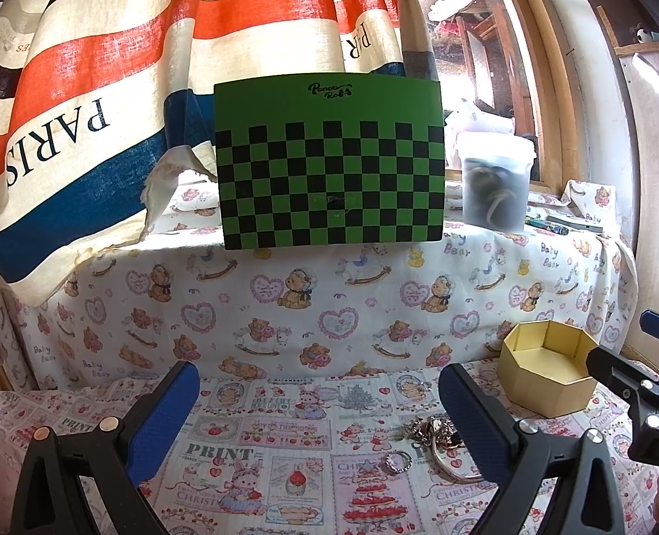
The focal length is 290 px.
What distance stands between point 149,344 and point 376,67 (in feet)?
1.322

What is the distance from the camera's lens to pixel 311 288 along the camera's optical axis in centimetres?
24.5

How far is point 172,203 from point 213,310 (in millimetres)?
169

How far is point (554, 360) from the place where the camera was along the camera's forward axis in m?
0.243

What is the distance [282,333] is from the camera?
0.255 metres

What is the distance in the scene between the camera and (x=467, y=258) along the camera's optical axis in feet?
0.807

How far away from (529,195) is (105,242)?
0.564 meters

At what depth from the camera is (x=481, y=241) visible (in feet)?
0.797

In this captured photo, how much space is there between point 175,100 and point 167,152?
0.156 ft

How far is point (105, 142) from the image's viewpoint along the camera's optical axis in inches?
7.25

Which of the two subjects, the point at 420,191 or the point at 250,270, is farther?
the point at 250,270

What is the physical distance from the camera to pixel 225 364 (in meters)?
0.259

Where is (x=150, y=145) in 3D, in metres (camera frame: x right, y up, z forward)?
(-0.171, 0.121, 0.216)

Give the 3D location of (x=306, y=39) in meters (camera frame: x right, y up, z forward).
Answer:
(-0.022, 0.262, 0.248)

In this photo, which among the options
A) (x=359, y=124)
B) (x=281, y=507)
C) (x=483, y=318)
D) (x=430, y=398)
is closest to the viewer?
(x=281, y=507)

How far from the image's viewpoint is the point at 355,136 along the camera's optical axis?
187 mm

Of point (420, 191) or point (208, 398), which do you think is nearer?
point (420, 191)
